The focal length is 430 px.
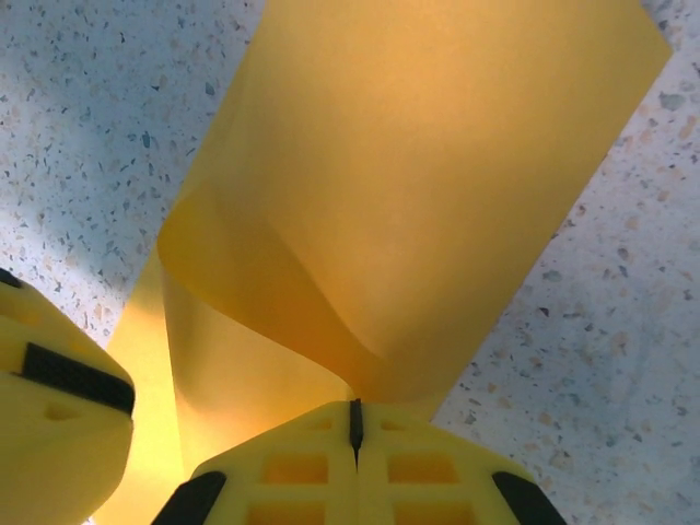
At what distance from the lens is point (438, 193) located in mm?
102

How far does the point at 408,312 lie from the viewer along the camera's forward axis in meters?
0.105

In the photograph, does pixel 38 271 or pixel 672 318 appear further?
pixel 38 271

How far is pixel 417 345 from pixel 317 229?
1.53 inches

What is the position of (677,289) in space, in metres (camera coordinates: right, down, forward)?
(0.069, 0.005, 0.089)

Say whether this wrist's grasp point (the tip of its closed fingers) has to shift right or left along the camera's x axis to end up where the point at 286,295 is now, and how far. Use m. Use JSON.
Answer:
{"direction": "left", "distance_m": 0.019}

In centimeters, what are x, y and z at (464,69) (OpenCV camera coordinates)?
(2.6, -4.6, 10.0)

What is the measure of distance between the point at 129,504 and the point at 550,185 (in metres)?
0.157

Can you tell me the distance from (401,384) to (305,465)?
1.62 inches

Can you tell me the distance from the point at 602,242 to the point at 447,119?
0.146 ft

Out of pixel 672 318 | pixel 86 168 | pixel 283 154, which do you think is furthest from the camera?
pixel 86 168

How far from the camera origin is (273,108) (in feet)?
0.381

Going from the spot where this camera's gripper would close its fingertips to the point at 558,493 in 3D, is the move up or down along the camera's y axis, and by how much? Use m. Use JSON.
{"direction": "down", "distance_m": 0.018}

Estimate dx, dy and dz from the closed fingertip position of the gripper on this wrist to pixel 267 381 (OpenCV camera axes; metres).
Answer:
(-0.022, -0.006, 0.013)

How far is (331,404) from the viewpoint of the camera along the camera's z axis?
3.45 inches

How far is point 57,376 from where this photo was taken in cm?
8.0

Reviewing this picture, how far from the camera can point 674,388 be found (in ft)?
0.294

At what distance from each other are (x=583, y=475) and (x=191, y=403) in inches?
3.86

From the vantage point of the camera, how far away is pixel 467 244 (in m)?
0.101

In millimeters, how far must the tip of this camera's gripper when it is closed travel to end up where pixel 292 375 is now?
22

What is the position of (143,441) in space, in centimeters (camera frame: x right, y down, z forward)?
(-6.6, 5.6, 13.5)

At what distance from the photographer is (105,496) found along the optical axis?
7.5cm

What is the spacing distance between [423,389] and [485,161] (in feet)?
0.186

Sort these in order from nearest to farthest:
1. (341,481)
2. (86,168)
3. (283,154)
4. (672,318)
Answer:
(341,481)
(672,318)
(283,154)
(86,168)

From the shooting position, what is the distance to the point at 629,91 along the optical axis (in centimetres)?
9.1

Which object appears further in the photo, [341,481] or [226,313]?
[226,313]
